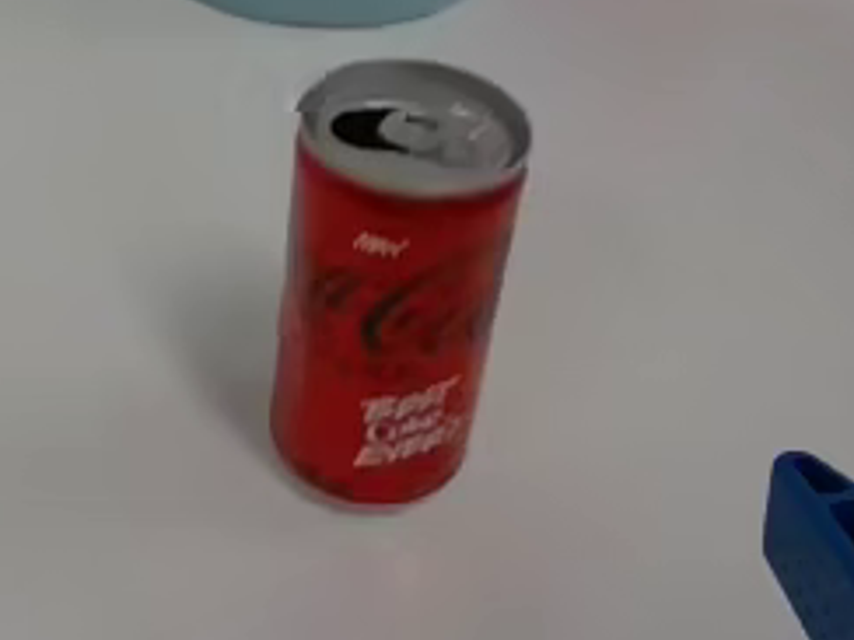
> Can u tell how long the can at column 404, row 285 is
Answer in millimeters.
109 millimeters
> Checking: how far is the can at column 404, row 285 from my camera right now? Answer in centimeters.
30.0 centimeters
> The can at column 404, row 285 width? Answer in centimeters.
5.0 centimeters
